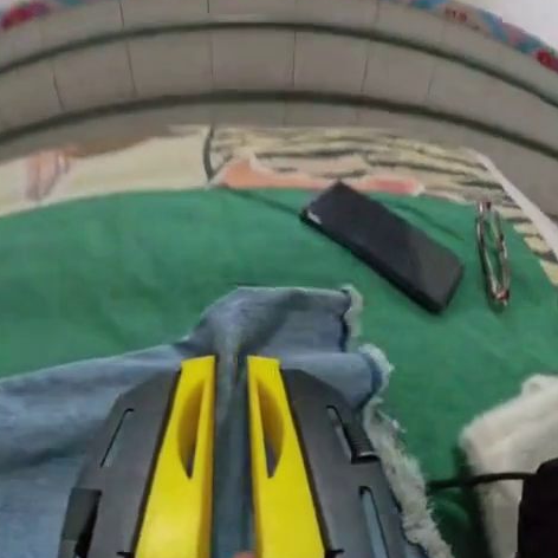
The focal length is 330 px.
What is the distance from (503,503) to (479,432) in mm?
69

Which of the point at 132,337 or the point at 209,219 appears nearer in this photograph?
the point at 132,337

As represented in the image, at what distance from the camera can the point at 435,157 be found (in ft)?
2.332

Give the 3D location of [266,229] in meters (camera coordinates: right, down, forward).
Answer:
(-0.016, -0.065, 0.440)

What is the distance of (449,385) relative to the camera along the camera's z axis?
1.071 feet

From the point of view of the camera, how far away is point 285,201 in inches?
18.89

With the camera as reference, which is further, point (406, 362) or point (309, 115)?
point (309, 115)

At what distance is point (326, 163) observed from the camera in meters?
0.617

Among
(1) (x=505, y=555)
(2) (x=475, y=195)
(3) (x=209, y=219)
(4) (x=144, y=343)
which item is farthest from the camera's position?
(2) (x=475, y=195)

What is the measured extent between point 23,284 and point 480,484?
0.581 m

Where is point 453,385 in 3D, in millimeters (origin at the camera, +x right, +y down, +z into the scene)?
(196, 107, 327)

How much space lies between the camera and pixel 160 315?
1.144 feet

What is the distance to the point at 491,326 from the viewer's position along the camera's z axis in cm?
38.9

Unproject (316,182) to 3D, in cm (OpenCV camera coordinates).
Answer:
(6.4, -16.5, 56.6)

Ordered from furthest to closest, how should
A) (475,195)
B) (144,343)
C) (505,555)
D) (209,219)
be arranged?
(475,195) → (209,219) → (144,343) → (505,555)

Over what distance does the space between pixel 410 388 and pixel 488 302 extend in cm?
20.1

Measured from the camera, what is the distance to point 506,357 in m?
0.359

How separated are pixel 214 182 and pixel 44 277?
0.999 feet

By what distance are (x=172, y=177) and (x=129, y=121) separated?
81.8 centimetres

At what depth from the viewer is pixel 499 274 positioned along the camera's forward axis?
0.442 m

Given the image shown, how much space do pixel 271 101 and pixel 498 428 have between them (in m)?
1.270

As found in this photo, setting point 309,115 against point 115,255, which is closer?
point 115,255

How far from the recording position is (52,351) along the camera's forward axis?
0.308m
